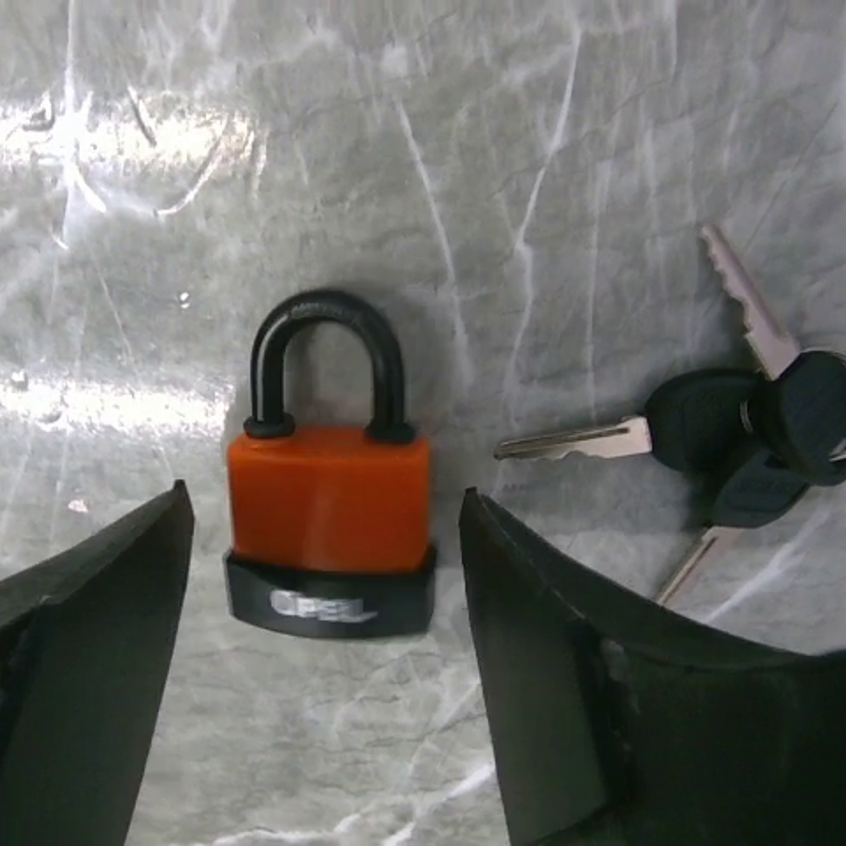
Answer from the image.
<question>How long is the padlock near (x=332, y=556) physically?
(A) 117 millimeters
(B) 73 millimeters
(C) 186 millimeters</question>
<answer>(B)</answer>
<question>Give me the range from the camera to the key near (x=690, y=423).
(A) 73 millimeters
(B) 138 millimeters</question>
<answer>(B)</answer>
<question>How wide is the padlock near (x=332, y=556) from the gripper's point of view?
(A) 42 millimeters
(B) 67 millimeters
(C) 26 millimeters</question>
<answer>(A)</answer>
